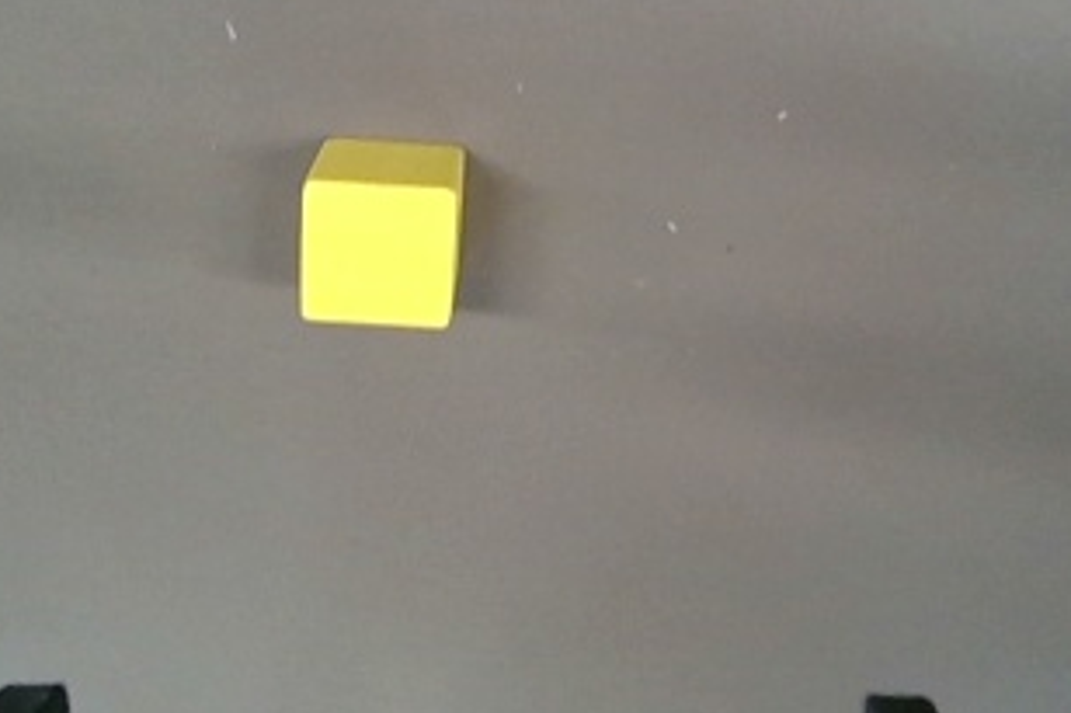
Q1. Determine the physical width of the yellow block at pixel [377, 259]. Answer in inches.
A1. About 1.9 inches.

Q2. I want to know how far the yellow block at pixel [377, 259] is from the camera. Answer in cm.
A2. About 43.9 centimeters.

